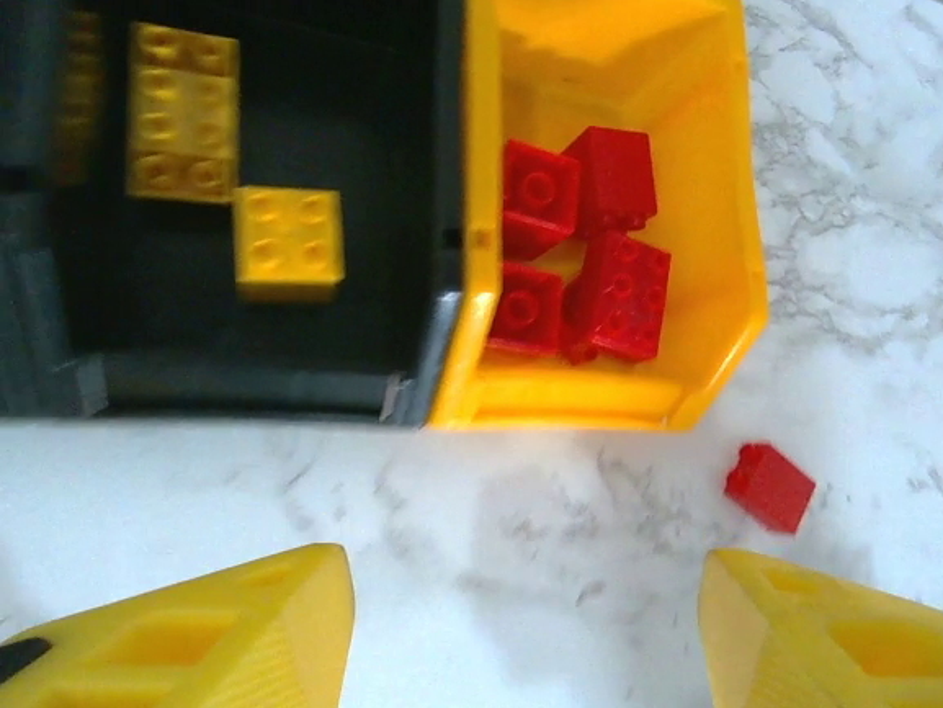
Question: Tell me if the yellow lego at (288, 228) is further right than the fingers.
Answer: No.

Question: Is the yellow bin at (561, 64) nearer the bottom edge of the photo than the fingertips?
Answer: No.

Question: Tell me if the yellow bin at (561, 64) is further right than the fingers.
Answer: Yes.

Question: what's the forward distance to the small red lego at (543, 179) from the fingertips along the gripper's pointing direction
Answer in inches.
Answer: ~7.5 in.

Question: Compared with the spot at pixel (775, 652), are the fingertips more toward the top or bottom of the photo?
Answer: Top.

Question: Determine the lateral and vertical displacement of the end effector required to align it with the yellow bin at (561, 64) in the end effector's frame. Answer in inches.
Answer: 0.5 in right / 2.2 in up.

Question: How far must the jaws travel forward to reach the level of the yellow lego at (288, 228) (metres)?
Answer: ~0.143 m.

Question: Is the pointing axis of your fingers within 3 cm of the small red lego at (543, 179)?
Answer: Yes.

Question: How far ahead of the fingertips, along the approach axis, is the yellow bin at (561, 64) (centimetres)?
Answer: ~25.3 cm.

